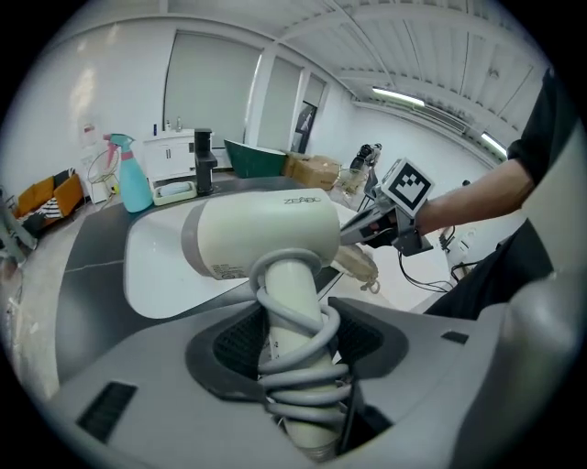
Question: point (370, 124) further than 100 cm from cam
Yes or no?
Answer: Yes.

Question: Estimate depth: the cream dryer @ (262, 238). I need it in centimetres.
Answer: Approx. 8.9 cm.

Question: Which lies at the greater depth: point (409, 171) or point (236, 157)?
Answer: Point (236, 157).

Question: Quick one: depth of point (345, 238)? I need it in centimetres.
Answer: Approx. 24.6 cm.

Question: Give the depth of point (368, 218) relative to the camera. I need it in centimetres.
Answer: Approx. 23.1 cm.

Question: How far is it from point (368, 218) over to the cream dryer @ (262, 238)? I need it in centimetres.
Answer: Approx. 21.2 cm.

Question: Quick one: depth of point (319, 132)? I need it in centimetres.
Answer: Approx. 319.3 cm.

Question: What's the z-distance of point (389, 152) from the camera? I need it in centimetres.
Answer: Approx. 314.6 cm.

